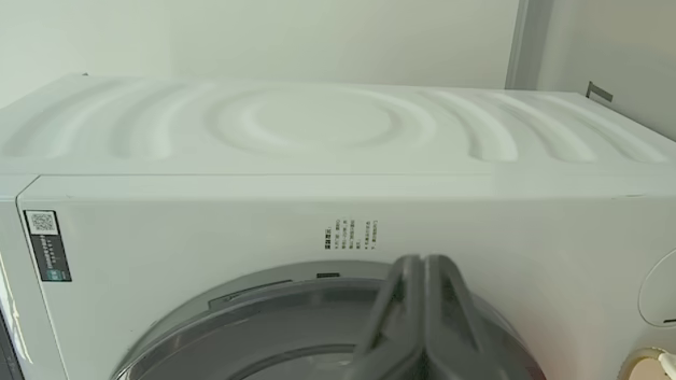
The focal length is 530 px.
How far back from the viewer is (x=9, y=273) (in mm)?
389

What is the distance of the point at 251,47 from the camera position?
34.67 inches

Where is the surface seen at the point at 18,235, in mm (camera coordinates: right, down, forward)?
(-212, 31, 378)

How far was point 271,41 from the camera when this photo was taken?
0.88 m

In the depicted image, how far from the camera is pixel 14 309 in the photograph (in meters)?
0.40

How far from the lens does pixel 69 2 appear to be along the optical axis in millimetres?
834

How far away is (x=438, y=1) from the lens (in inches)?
34.62

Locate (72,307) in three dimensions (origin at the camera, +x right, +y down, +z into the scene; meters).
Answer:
(-0.186, 0.084, 0.394)

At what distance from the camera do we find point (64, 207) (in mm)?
371

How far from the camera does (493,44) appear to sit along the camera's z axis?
914 mm

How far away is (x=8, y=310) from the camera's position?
1.320 ft
